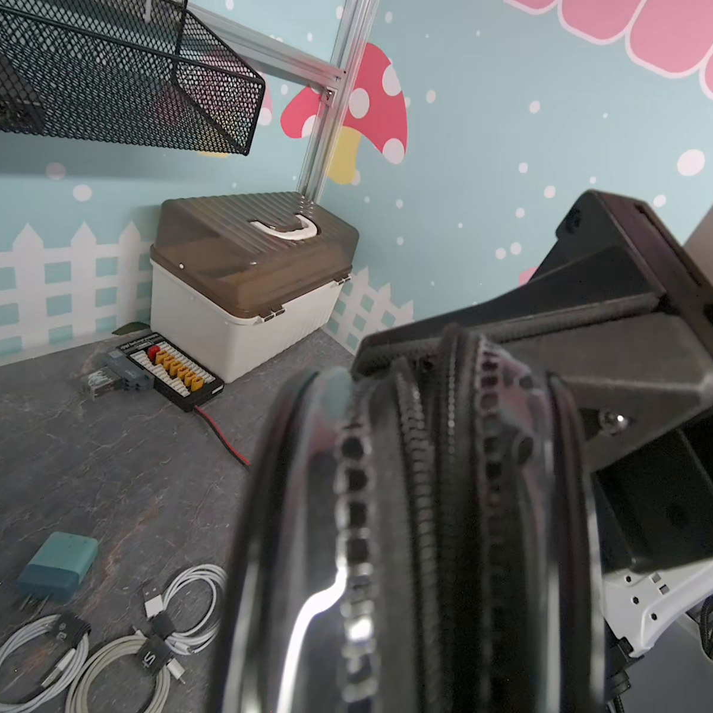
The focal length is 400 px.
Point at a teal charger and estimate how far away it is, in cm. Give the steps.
Location: (51, 577)
Opposite edges: (35, 553), (81, 582)
Apparent size = sqrt((81 - 35)^2 + (582 - 553)^2) = 54 px
Real size ≈ 4.6 cm
Distance from the camera = focal length * real size / apparent size = 400 * 4.6 / 54 = 34.1 cm
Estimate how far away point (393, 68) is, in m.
0.70
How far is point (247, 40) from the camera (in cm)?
55.9
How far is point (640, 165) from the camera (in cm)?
57.1
